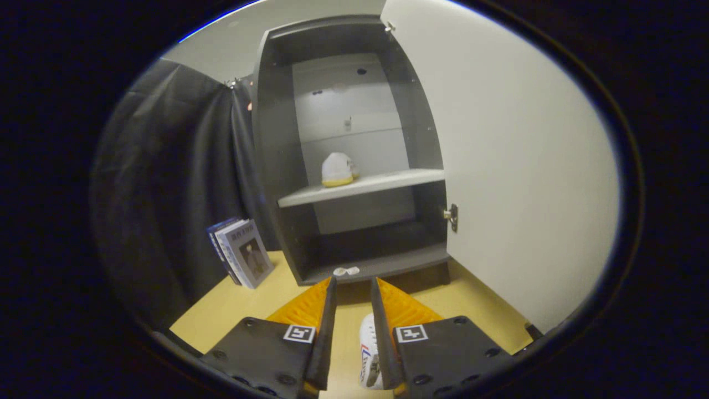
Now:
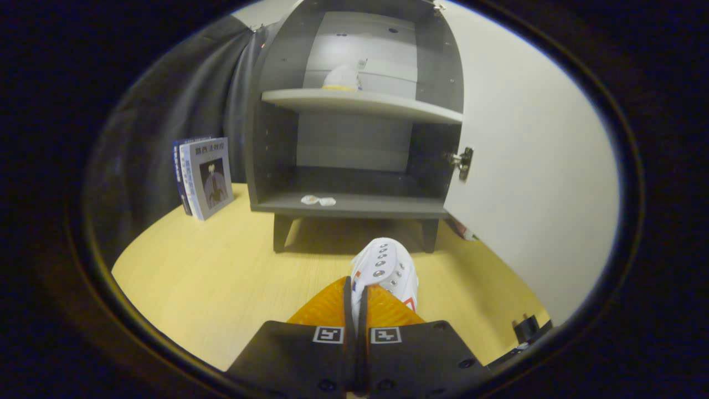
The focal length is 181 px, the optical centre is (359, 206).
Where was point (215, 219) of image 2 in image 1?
[264, 286]
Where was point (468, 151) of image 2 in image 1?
[454, 207]
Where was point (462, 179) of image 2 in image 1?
[454, 231]
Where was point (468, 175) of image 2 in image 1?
[458, 229]
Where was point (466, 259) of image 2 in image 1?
[480, 284]
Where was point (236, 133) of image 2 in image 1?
[257, 206]
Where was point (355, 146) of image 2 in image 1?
[366, 207]
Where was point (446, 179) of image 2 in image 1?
[445, 228]
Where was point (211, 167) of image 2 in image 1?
[249, 247]
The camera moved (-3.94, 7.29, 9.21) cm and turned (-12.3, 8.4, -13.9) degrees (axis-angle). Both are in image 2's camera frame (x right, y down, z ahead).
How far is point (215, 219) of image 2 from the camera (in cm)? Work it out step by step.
Match in image 1: (264, 286)
Lens distortion: too large to triangulate
Estimated depth ~ 40.9 cm
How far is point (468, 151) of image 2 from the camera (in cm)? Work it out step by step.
Match in image 1: (454, 207)
Lens distortion: too large to triangulate
Estimated depth ~ 24.2 cm
